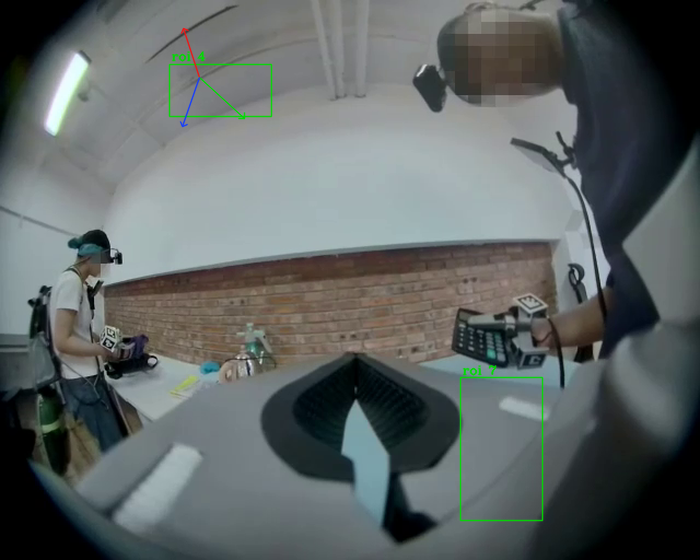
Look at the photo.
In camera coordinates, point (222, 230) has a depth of 0.811 metres.
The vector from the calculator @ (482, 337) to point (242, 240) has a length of 1.067 metres.
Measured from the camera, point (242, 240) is 0.801 metres away.
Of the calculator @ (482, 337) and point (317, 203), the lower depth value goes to the calculator @ (482, 337).
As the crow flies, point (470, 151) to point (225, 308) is 1.973 metres.
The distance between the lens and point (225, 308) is 0.888 metres.
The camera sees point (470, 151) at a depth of 0.865 metres.
